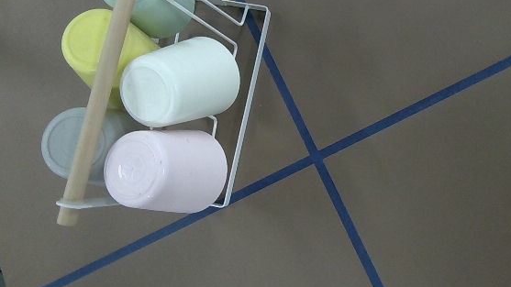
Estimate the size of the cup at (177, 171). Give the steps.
Actual size ≈ 10.1 cm
Opposite edges: (104, 171), (227, 171)
Size in the image = 227 - 104 = 123 px
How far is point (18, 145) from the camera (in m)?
0.525
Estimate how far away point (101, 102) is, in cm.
32.1
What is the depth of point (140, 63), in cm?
32.7
